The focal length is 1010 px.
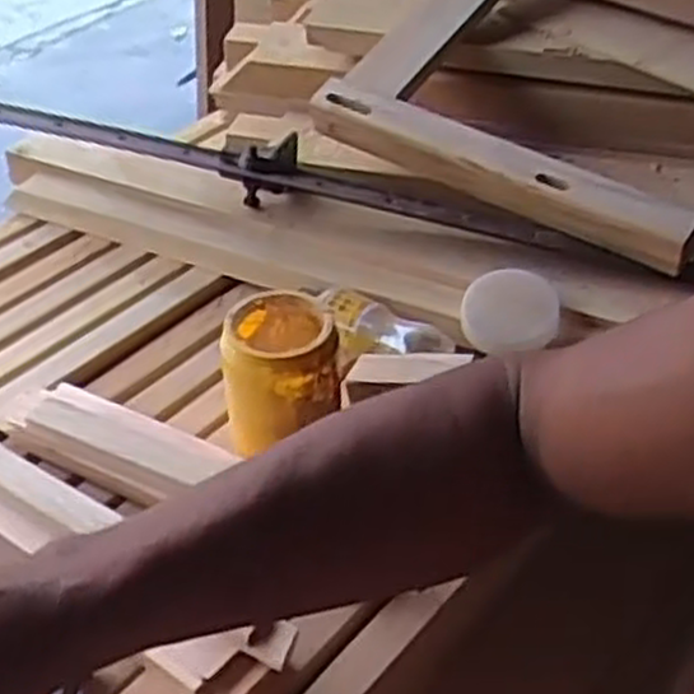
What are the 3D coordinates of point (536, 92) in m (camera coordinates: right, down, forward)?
(0.216, -0.290, 1.147)

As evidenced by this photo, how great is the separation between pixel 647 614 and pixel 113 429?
486 mm

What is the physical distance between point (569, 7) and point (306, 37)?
12.47 inches

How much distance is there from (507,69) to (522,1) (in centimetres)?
12.1

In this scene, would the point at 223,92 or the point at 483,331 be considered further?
the point at 223,92

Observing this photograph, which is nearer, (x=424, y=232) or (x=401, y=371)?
(x=401, y=371)

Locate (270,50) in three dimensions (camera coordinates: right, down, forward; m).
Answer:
(-0.094, -0.367, 1.255)

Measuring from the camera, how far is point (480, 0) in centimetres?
117.5

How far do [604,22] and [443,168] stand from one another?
0.277m

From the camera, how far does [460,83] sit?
1.152m

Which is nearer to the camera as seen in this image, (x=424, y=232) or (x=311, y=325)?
(x=311, y=325)

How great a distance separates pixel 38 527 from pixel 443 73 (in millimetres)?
684

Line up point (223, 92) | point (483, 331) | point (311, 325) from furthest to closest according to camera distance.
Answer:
point (223, 92)
point (483, 331)
point (311, 325)

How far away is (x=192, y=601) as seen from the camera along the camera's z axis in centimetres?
39.9

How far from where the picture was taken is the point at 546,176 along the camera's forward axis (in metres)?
0.963

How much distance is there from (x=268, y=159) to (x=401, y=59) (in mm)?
239

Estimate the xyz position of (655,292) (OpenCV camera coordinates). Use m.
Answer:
(0.287, -0.051, 0.931)

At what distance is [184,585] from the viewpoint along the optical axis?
393 mm

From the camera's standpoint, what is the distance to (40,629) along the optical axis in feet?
1.180

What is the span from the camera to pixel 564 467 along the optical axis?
41.4cm

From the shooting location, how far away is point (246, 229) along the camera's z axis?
104.9 centimetres

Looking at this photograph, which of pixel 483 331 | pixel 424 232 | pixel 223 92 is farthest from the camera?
pixel 223 92

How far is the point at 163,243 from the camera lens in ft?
3.485
